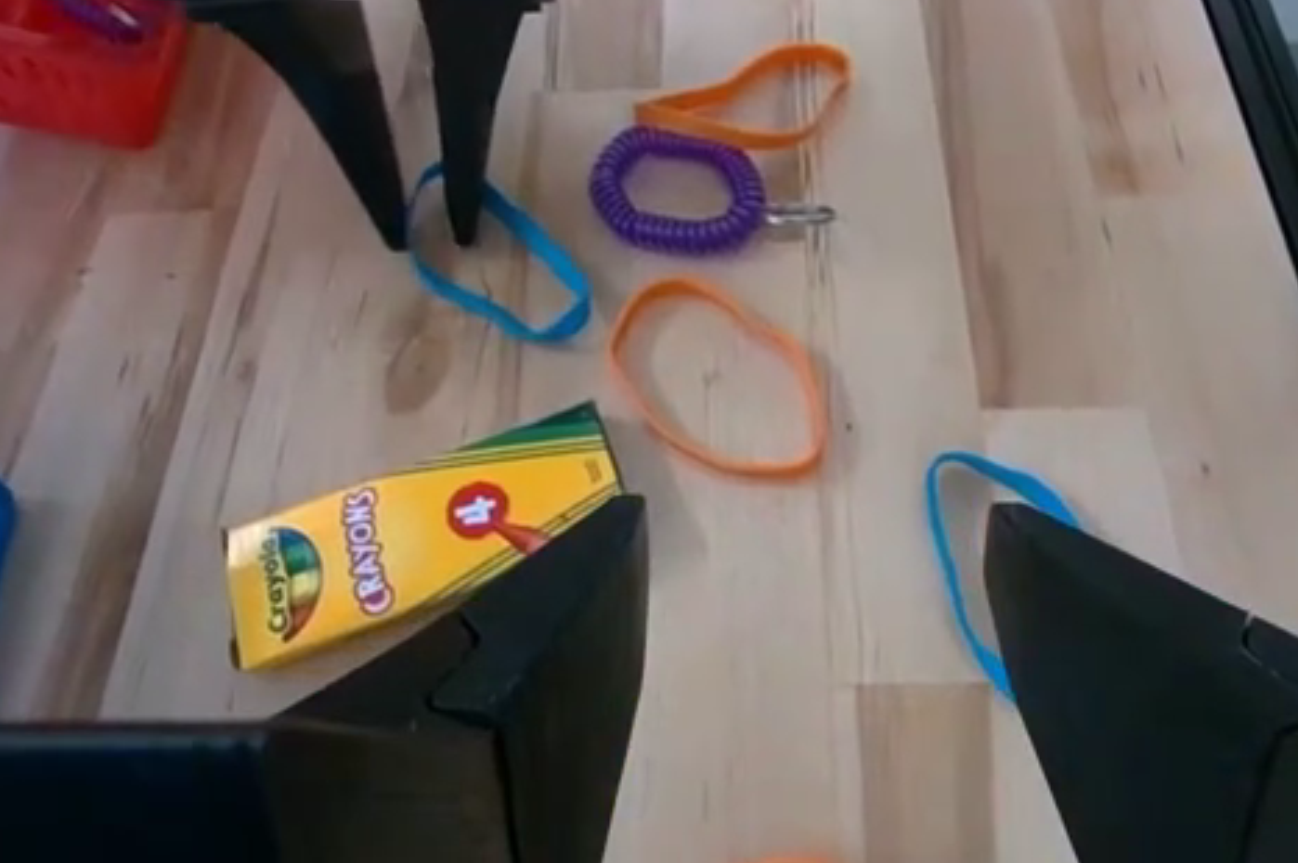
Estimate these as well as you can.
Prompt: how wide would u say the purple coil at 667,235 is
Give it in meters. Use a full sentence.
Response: The breadth of the purple coil at 667,235 is about 0.054 m.

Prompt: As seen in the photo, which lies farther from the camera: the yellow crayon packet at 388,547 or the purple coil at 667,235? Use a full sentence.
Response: Comparing the purple coil at 667,235 and the yellow crayon packet at 388,547, the more distant object is the purple coil.

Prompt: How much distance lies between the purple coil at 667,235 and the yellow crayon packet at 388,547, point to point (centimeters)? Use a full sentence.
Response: The purple coil at 667,235 and the yellow crayon packet at 388,547 are 11.4 cm apart.

